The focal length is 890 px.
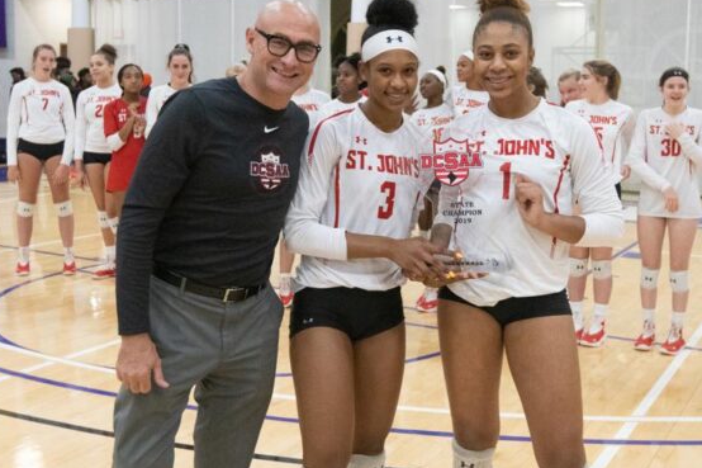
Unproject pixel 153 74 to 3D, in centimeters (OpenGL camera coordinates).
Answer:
(-435, 353, -1959)

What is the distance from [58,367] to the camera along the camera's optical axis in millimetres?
5733

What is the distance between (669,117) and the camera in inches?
240

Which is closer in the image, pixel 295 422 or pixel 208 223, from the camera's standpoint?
pixel 208 223

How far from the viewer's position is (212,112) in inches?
102

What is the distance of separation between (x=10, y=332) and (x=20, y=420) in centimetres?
192

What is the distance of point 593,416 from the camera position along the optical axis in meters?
5.01

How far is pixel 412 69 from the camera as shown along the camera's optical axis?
294cm

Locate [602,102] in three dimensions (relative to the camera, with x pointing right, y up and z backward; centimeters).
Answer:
(180, 94, -628)

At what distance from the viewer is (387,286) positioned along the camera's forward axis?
115 inches

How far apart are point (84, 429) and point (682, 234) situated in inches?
160

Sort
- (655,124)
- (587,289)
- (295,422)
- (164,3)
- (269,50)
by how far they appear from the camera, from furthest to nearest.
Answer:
(164,3) → (587,289) → (655,124) → (295,422) → (269,50)

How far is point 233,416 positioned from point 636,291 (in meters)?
6.25

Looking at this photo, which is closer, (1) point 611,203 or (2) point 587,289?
(1) point 611,203

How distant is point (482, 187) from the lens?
2.91 meters

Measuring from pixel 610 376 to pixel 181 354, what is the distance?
3.87 metres

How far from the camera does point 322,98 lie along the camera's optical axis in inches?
314

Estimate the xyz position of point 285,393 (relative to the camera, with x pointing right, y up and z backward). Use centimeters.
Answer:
(-39, -95, -530)

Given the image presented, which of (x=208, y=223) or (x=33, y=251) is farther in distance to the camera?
(x=33, y=251)

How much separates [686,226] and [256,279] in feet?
13.7

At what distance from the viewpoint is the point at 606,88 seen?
6.27 metres

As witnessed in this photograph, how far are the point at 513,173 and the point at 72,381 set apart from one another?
357 cm

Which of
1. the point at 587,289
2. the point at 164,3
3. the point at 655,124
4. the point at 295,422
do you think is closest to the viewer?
the point at 295,422
